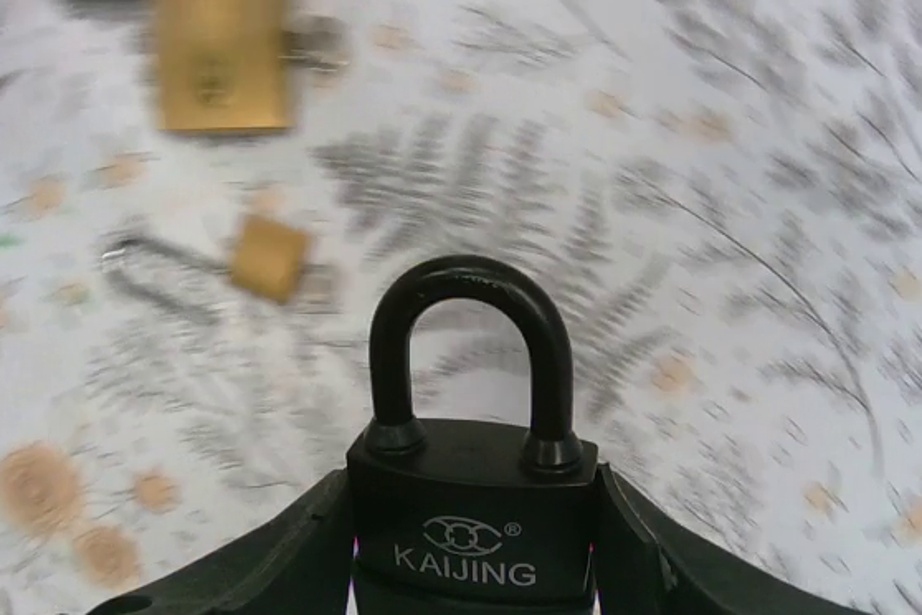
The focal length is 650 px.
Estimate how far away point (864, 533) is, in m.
0.26
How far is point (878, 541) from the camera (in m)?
0.26
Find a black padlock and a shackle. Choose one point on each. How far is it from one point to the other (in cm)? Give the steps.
Black padlock: at (473, 510), depth ≈ 13.0 cm
Shackle: at (480, 278), depth ≈ 12.1 cm
Gap across the image ≈ 4.5 cm
Depth gap = 13.0 − 12.1 = 0.9 cm
Total distance = √(gap across the image² + depth gap²) = √(4.5² + 0.9²) = 4.6 cm
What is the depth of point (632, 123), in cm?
24.9
